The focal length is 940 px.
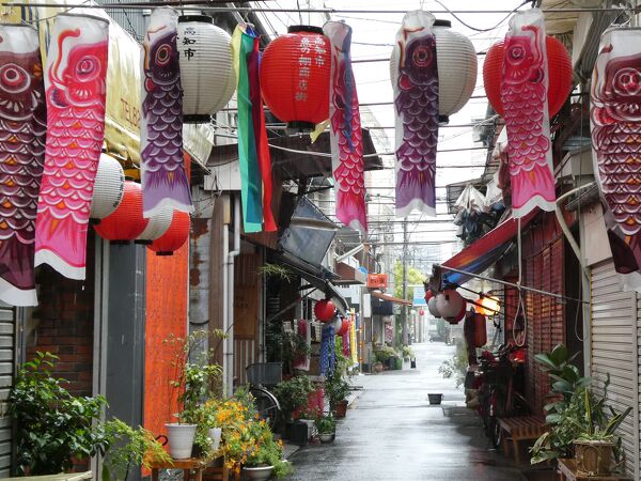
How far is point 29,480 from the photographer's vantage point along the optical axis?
24.1 feet

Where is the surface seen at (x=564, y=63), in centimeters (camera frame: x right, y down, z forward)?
(183, -133, 705)

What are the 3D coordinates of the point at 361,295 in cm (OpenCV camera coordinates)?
(235, 315, 5374)

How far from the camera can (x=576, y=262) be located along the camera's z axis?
51.8 ft

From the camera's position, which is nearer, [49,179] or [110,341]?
[49,179]

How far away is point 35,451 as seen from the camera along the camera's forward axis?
843 cm

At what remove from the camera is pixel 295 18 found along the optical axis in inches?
989

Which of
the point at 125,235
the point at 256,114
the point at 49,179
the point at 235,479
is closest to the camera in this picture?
the point at 49,179

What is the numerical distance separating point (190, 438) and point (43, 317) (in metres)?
2.35

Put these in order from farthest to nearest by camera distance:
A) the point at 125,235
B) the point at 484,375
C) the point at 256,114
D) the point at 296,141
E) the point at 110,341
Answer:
the point at 484,375 → the point at 296,141 → the point at 110,341 → the point at 125,235 → the point at 256,114

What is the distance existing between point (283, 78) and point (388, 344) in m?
72.9

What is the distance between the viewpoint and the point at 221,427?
13.1m

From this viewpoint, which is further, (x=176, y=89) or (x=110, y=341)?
(x=110, y=341)

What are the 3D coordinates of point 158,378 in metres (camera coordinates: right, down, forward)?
(-2.37, 2.02, 13.71)

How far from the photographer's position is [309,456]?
60.6ft

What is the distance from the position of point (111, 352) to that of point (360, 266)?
45.7m

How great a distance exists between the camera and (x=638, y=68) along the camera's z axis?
21.1ft

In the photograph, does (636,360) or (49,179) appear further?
(636,360)

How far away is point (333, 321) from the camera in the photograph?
26.0m

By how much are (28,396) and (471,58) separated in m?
4.93

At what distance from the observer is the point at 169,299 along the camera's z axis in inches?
580

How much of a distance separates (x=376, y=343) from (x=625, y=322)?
59211 millimetres

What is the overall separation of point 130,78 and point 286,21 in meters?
15.5
